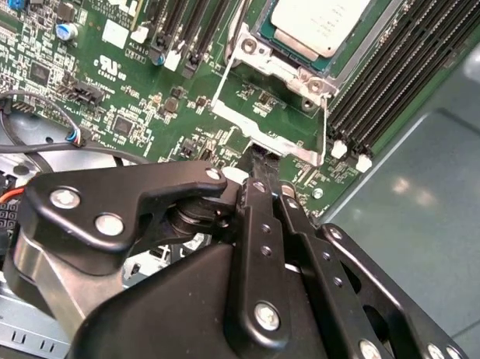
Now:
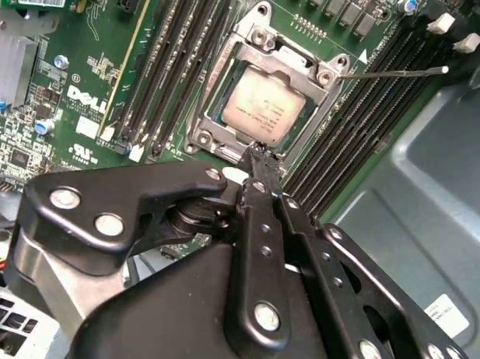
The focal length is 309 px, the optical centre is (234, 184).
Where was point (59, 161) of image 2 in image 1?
[83, 77]
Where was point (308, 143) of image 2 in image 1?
[366, 55]
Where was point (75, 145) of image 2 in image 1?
[101, 57]
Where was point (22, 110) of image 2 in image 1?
[41, 12]
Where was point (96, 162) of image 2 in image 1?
[124, 78]
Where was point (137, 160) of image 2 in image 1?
[173, 69]
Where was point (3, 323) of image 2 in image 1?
hidden
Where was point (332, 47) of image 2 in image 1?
out of view
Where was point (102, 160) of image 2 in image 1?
[131, 76]
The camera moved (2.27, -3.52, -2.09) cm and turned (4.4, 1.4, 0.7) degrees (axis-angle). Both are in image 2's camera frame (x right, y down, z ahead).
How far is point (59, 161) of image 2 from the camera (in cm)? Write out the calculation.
In image 1: (83, 77)
Lens distortion: small
With the camera's turn undone = (83, 77) rotated by (-4.4, -1.4, -0.7) degrees = (76, 104)
Disparity in y = 104 - 161 = -57 px
Pixels from centre = 104 - 184 = -80 px
Depth = (focal length × move down - pixels from centre × move ahead) / disparity = (309 × (-3.52) - (-80) × (-2.09)) / (-57) = (-1087.68 - 167.2) / (-57) = -1254.88 / (-57) = 22.0 cm
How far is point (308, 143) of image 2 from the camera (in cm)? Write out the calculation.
In image 1: (366, 55)
Lens distortion: small
With the camera's turn undone = (366, 55) rotated by (-4.4, -1.4, -0.7) degrees = (352, 82)
Disparity in y = 82 - 143 = -61 px
Pixels from centre = 82 - 184 = -102 px
Depth = (focal length × move down - pixels from centre × move ahead) / disparity = (309 × (-3.52) - (-102) × (-2.09)) / (-61) = (-1087.68 - 213.18) / (-61) = -1300.86 / (-61) = 21.3 cm
